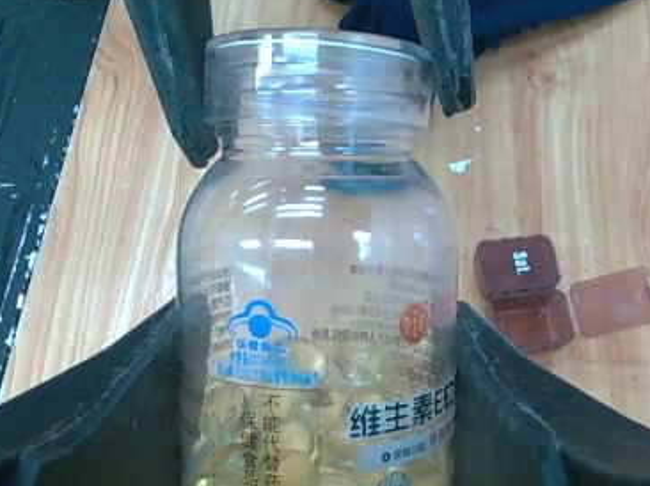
Of the pair the point at (119, 231) and the point at (597, 309), the one farther out is the point at (119, 231).
Measured from the camera, the point at (332, 242) is 10.5 cm away.
The point at (199, 256) lies at roughly 11.4 cm from the camera.
